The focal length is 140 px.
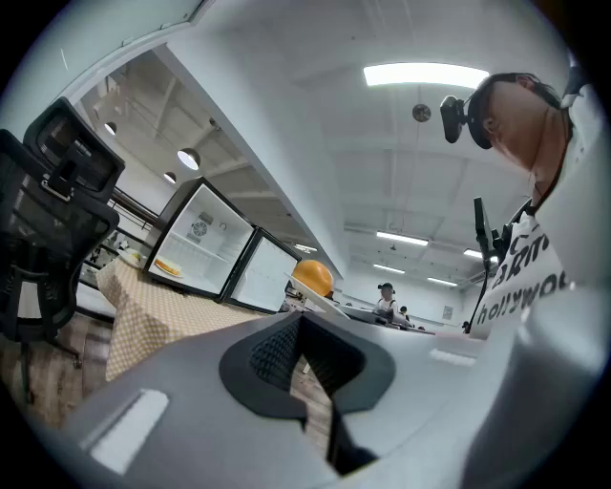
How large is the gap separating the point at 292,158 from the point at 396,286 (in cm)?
617.2

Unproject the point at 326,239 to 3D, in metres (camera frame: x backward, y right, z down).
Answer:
(-3.704, 0.561, -0.118)

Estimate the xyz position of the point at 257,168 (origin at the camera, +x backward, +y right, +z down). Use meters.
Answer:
(-1.720, -0.632, -0.992)

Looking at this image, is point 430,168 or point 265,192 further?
point 265,192

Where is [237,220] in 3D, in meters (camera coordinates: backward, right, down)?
(-0.727, -0.366, -0.127)

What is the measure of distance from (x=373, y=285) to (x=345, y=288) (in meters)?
1.234

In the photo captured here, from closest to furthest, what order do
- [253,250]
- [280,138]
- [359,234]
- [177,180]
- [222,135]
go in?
[253,250]
[280,138]
[222,135]
[177,180]
[359,234]

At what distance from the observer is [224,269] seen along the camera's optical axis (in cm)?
73.7

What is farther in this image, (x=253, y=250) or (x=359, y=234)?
(x=359, y=234)

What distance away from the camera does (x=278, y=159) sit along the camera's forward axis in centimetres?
179.2

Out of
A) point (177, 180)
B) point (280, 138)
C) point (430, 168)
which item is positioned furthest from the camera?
point (177, 180)

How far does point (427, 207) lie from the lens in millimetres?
2831

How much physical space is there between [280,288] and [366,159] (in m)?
2.979

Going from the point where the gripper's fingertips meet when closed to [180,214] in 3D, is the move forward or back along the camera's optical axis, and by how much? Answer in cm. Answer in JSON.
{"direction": "forward", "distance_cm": 33.8}

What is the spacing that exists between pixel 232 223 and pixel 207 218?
0.149m

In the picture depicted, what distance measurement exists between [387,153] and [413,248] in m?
3.316

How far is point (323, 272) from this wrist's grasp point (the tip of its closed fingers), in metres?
0.149

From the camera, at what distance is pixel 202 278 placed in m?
0.742

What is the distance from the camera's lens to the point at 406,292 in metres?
5.194

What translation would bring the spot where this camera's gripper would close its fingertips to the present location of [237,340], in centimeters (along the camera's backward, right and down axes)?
(4.7, -4.4, -0.3)

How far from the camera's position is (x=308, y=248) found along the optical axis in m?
5.857

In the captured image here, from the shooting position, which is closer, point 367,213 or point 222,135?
point 222,135

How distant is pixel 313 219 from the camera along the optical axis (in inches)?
115.36

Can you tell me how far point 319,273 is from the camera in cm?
25.3

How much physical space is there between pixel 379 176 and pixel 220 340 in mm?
3545

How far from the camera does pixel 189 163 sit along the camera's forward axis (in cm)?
211.0

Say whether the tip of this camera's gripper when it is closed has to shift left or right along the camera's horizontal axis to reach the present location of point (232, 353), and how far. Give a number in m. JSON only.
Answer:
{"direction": "left", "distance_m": 0.041}
